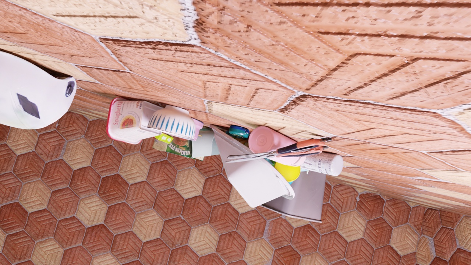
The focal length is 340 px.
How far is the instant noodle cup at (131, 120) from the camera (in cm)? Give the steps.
Edges: (107, 132), (161, 132)
Real span parallel to the image plane ≈ 14.3 cm
Span in pixels = 161 - 107 = 54 px
Depth = focal length * real span / span in pixels = 340 * 14.3 / 54 = 90.0 cm
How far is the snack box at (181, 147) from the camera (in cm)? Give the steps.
Edges: (153, 144), (203, 157)
Real span parallel to the image plane ≈ 19.8 cm
Span in pixels = sqrt((203 - 153)^2 + (157 - 144)^2) = 52 px
Depth = focal length * real span / span in pixels = 340 * 19.8 / 52 = 129.5 cm
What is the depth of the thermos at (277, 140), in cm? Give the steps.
Edges: (249, 135), (306, 158)
Real span parallel to the image plane ≈ 14.8 cm
Span in pixels = sqrt((306 - 249)^2 + (158 - 135)^2) = 61 px
Depth = focal length * real span / span in pixels = 340 * 14.8 / 61 = 82.5 cm
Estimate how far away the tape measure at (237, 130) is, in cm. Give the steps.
Edges: (229, 129), (249, 135)
Real span parallel to the image plane ≈ 5.5 cm
Span in pixels = sqrt((249 - 229)^2 + (135 - 129)^2) = 21 px
Depth = focal length * real span / span in pixels = 340 * 5.5 / 21 = 89.0 cm
